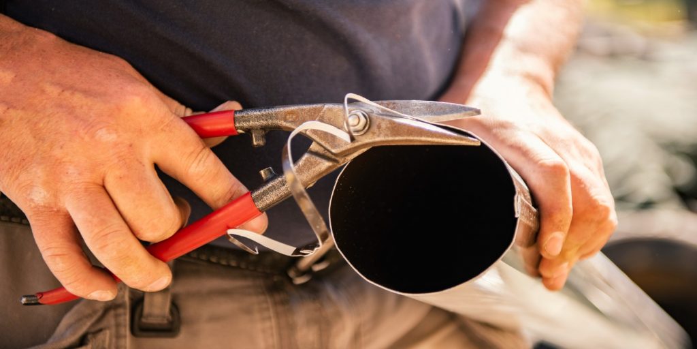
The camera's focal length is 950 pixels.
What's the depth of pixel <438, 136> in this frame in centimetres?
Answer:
43.0
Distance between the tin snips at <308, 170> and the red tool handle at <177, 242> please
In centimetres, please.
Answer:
7.9
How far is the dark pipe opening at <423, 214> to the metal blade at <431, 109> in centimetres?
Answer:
5.4
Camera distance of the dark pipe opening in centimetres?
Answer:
48.1
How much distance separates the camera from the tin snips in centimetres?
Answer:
47.8
